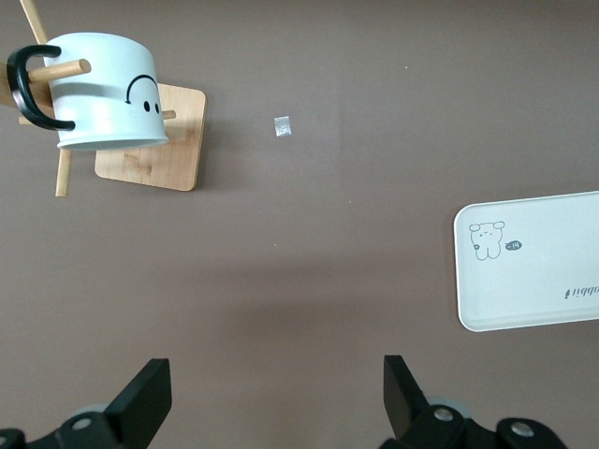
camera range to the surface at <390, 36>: 56.4 centimetres
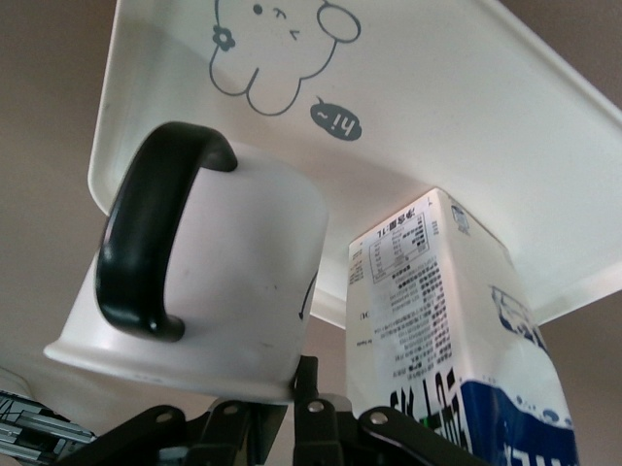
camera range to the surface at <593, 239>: 21.7 centimetres
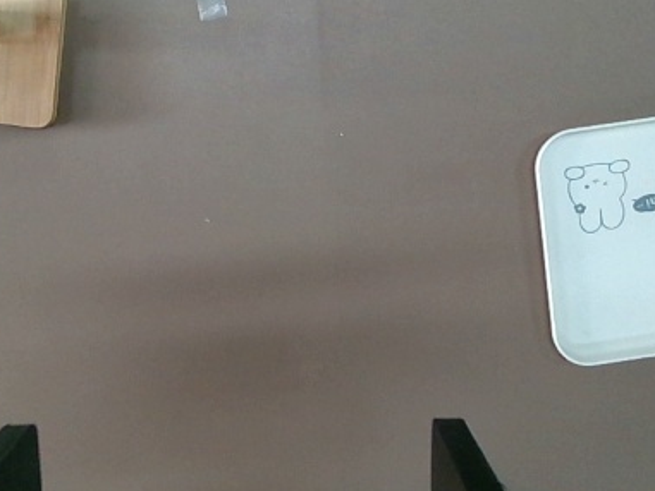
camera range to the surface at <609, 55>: 59.0 centimetres
